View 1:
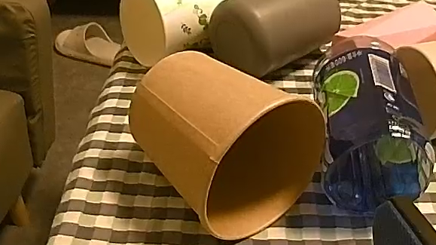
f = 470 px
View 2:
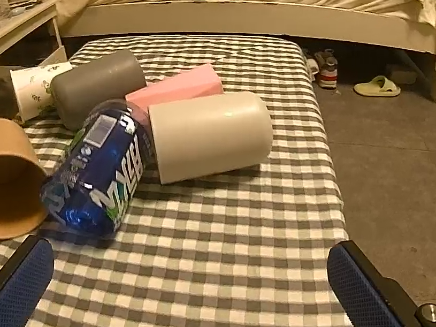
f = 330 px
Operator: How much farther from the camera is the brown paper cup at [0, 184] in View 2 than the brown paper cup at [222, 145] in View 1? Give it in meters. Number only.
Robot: 0.093
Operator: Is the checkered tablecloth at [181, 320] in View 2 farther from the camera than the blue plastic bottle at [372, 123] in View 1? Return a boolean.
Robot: False
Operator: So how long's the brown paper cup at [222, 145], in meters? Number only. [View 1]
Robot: 0.115
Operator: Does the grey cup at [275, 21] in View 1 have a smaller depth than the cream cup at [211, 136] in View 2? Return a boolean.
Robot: False
